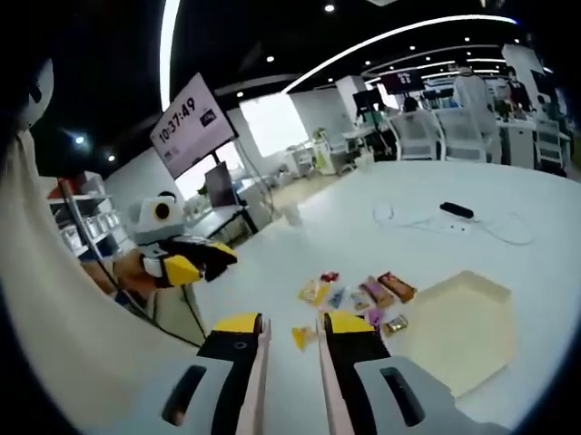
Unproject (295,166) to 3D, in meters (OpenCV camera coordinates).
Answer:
(0.042, -1.491, 4.735)

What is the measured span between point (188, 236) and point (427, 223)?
1.815 feet

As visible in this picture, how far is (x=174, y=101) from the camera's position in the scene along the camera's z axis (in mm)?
624

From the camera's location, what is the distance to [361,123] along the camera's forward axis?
3615 millimetres

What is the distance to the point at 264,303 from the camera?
43.7 centimetres

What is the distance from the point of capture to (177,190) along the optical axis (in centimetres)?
364.7

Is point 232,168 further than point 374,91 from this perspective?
Yes

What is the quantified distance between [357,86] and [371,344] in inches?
252.05

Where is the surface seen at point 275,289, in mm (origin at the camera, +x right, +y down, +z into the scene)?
(-46, 165, 468)

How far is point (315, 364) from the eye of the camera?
0.833 feet

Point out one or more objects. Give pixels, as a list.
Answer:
- empty cream container (458, 329)

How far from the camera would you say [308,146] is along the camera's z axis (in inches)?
173.98

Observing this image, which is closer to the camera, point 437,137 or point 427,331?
point 427,331

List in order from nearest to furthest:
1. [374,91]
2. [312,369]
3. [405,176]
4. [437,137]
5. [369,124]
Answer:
1. [312,369]
2. [405,176]
3. [437,137]
4. [374,91]
5. [369,124]

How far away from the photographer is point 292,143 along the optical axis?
5.060 metres

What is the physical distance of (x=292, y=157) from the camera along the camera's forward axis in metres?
4.666

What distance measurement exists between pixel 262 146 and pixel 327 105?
8.255ft

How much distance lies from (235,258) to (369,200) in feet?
2.012
